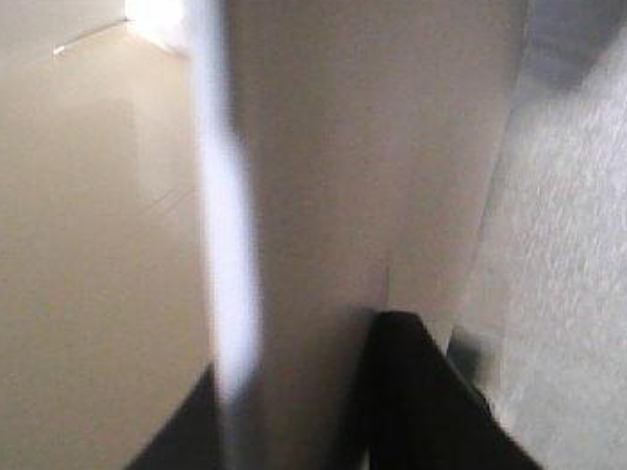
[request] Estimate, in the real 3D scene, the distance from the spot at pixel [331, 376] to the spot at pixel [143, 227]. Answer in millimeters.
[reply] 273 mm
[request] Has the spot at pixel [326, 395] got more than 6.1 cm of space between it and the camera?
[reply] yes
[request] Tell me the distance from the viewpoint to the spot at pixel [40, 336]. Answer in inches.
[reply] 12 in
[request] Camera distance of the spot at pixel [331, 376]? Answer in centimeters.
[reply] 10 cm
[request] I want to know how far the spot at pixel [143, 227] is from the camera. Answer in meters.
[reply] 0.37 m
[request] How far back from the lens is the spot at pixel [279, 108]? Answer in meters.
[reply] 0.08 m
